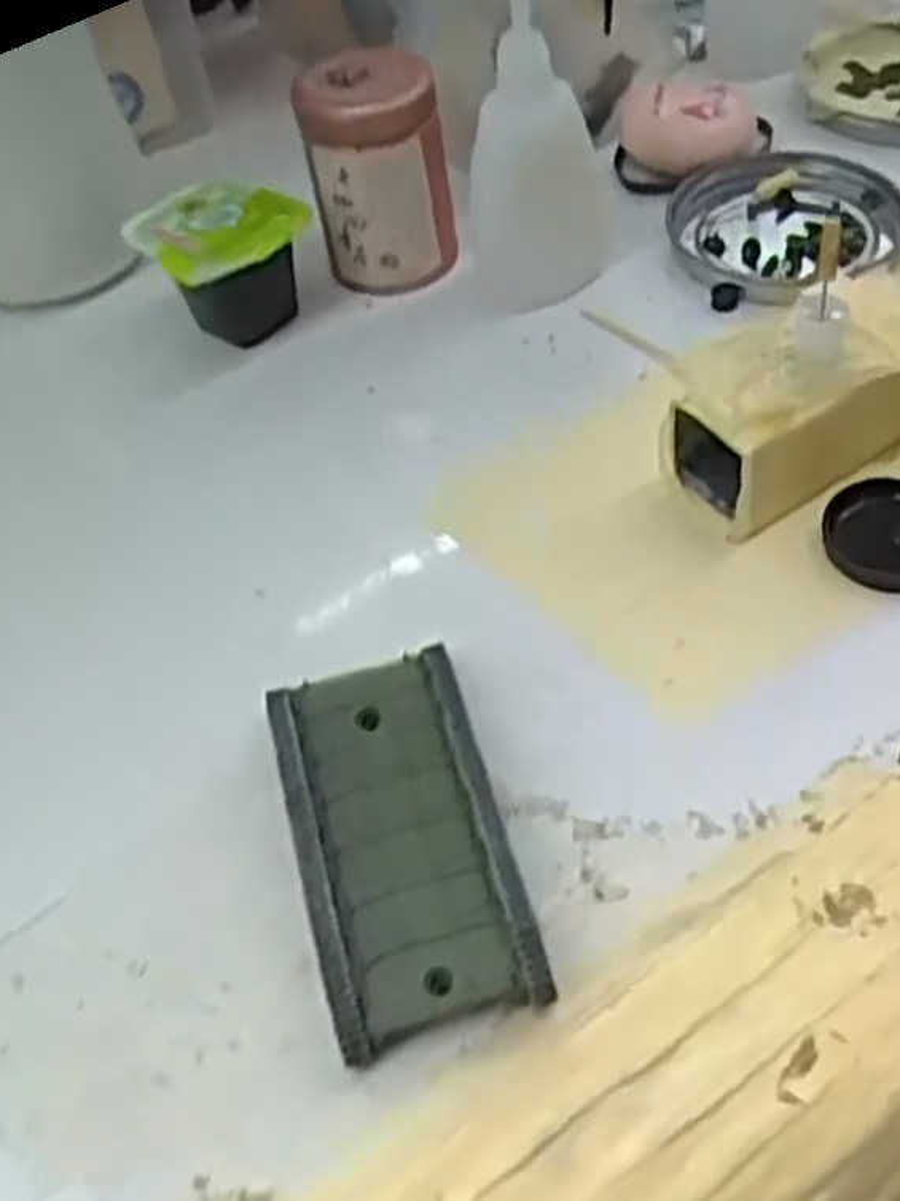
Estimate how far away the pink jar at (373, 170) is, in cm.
39.9
